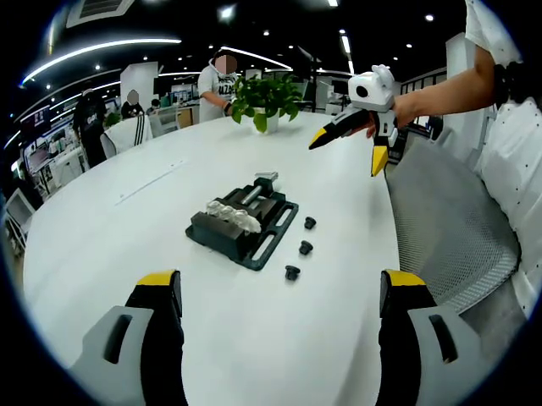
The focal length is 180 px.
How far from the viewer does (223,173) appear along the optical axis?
1.494 ft

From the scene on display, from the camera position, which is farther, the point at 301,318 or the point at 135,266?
the point at 135,266

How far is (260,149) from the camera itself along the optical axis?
63.4 centimetres

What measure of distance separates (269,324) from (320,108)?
17.079 feet

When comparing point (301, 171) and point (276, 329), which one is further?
point (301, 171)

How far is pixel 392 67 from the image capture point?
3.699 m

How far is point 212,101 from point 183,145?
0.830 meters

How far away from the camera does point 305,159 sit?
55.9 cm

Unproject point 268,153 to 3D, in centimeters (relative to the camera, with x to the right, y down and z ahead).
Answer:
(-3.0, -14.7, 59.6)

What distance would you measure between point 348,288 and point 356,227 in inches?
4.99

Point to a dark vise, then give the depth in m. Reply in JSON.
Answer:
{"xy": [222, 234], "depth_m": 0.212}

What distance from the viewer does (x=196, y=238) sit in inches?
9.68

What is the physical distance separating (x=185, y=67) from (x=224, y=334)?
6491 millimetres

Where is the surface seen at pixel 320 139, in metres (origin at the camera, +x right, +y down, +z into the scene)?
(0.085, -0.110, 0.328)

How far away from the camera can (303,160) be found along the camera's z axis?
21.78 inches

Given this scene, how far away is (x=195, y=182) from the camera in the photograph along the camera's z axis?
414 millimetres

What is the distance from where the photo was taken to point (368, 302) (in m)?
0.171

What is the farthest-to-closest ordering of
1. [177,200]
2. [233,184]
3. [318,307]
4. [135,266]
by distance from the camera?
[233,184]
[177,200]
[135,266]
[318,307]
